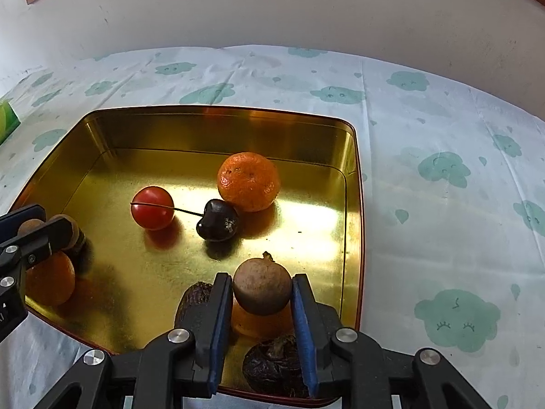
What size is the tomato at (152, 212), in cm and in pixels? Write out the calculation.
Physical size ≈ 3.0 cm
Endpoints: (152, 186), (152, 230)
Apparent size = 230 - 186 = 44 px
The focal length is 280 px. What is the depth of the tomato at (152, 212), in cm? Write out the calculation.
Distance from the camera = focal length · physical size / apparent size = 280 · 3.0 / 44 = 19.1 cm
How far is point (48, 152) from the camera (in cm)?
27.0
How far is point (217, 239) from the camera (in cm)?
17.9
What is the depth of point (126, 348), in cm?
14.3
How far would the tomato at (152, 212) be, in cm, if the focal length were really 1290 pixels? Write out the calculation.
Distance from the camera = focal length · physical size / apparent size = 1290 · 3.0 / 44 = 88.0 cm
